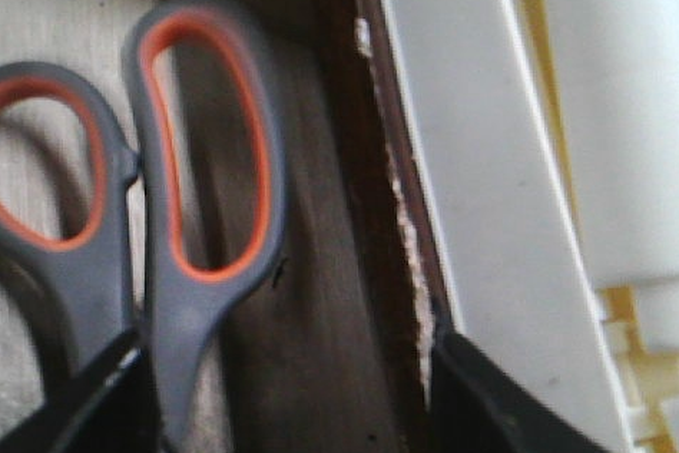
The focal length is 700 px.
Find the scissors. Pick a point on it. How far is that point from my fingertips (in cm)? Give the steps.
Where the fingertips would meet: pixel (306, 383), depth: about 11.7 cm
Scissors: pixel (82, 273), depth: about 14.3 cm
Ahead = object depth - fingertip depth = 14.3 - 11.7 = 2.6 cm
Right of the fingertips: about -4.5 cm
Down from the fingertips: about -1.6 cm
Total distance = sqrt(ahead^2 + right^2 + down^2) = sqrt(2.6^2 + (-4.5)^2 + (-1.6)^2) = 5.4 cm
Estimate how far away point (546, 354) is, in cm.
12.0
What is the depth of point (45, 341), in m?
0.161
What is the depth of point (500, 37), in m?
0.127
